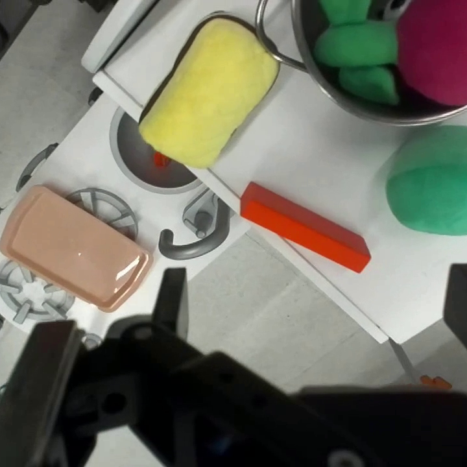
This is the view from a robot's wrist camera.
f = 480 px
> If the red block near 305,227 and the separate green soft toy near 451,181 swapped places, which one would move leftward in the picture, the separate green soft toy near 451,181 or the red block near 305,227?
The separate green soft toy
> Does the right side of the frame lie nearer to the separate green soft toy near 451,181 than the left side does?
Yes
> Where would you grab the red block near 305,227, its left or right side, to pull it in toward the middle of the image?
Left
